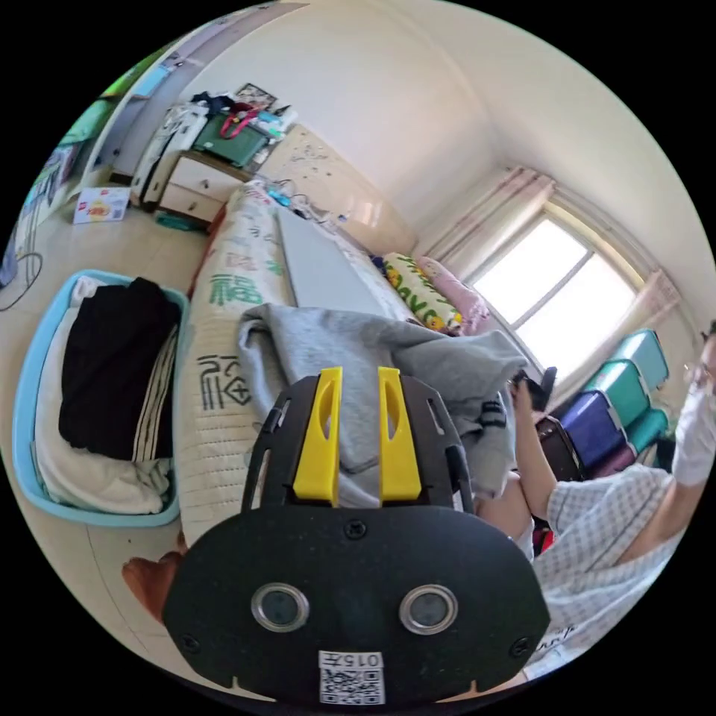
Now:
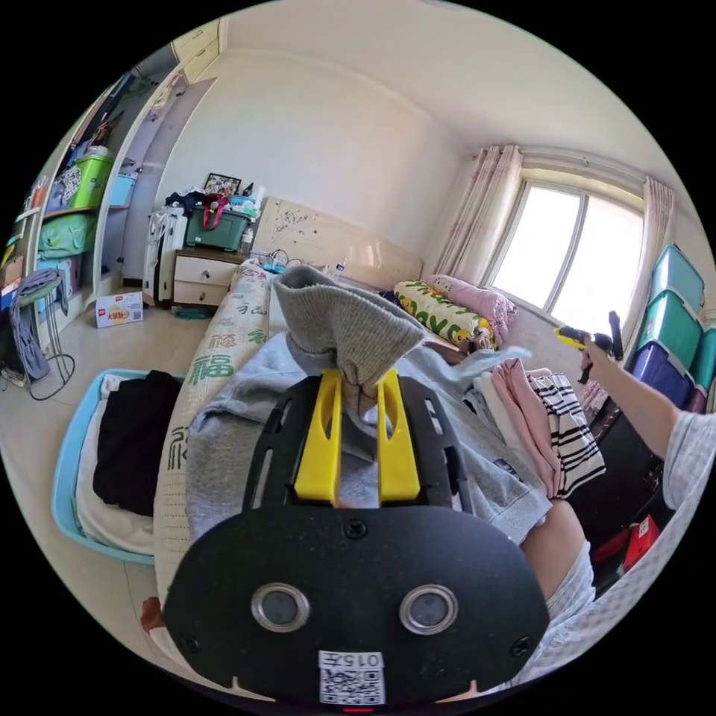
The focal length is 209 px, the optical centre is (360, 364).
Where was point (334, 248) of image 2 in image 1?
[339, 195]
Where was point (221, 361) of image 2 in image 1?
[246, 284]
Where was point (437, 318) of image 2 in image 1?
[418, 299]
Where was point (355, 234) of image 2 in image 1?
[365, 190]
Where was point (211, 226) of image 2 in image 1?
[228, 135]
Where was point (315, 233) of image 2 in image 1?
[328, 175]
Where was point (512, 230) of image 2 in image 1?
[511, 247]
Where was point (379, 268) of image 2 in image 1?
[373, 230]
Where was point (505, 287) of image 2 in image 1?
[484, 293]
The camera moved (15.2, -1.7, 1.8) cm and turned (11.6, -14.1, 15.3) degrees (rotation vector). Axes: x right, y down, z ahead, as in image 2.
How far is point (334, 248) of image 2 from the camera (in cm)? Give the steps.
In image 1: (339, 195)
Lens distortion: too large to triangulate
Depth by eye: about 204.9 cm
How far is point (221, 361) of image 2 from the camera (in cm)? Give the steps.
In image 1: (246, 284)
Lens distortion: too large to triangulate
Depth by eye: about 38.5 cm
